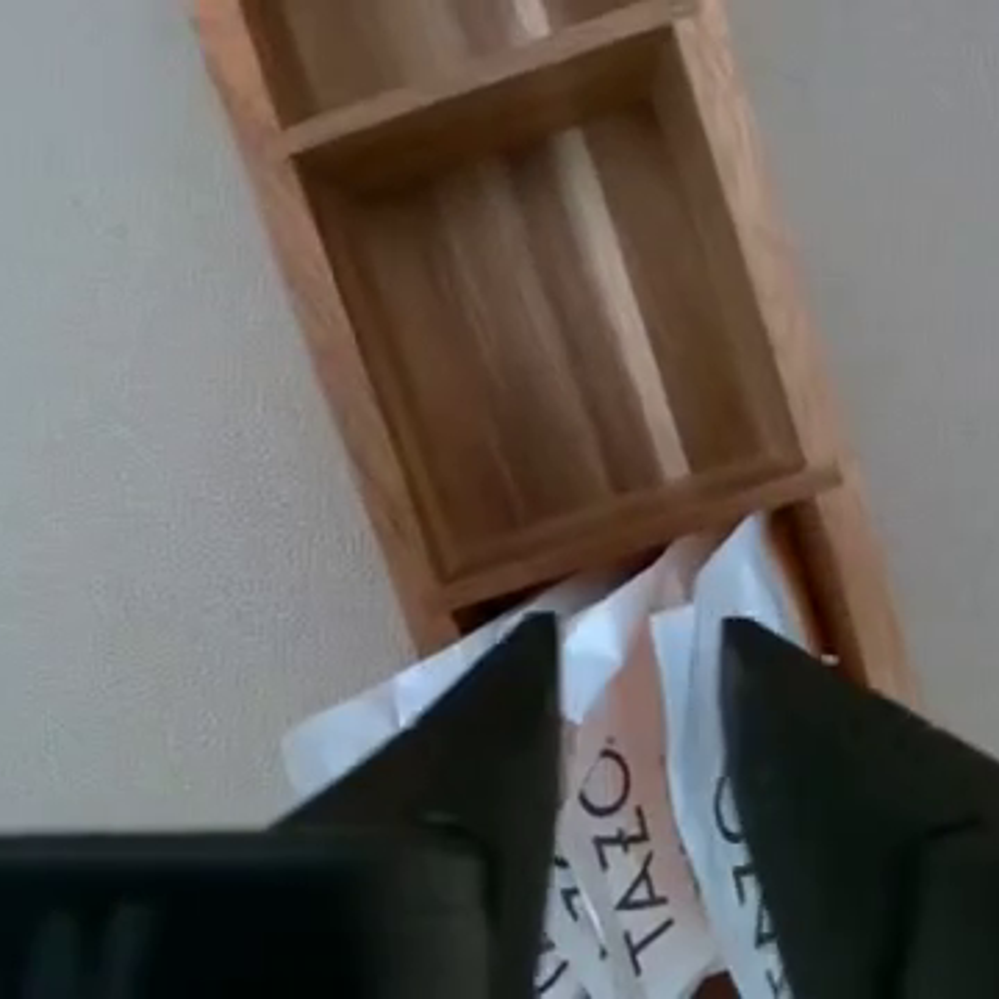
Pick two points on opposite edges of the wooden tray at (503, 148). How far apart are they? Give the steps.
Real size ≈ 7.8 cm
Edges: (333, 409), (792, 277)
Size in the image = √((792 - 333)² + (409 - 277)²) = 478 px
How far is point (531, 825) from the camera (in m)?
0.078
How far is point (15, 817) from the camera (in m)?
0.205
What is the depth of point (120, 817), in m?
0.205
